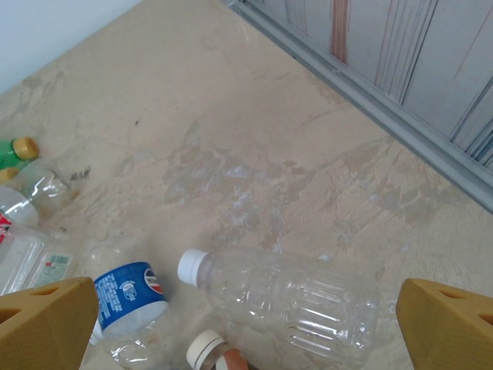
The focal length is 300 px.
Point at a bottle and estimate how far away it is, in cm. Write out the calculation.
Location: (319, 310)
Edge pixels: (183, 255), (374, 329)
Size in the image = sqrt((374 - 183)^2 + (329 - 255)^2) = 205 px
Real size ≈ 15.9 cm
Depth = focal length * real size / size in the image = 300 * 15.9 / 205 = 23.3 cm
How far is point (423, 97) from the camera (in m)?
0.34
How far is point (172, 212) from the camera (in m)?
0.34
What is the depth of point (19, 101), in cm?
49.9
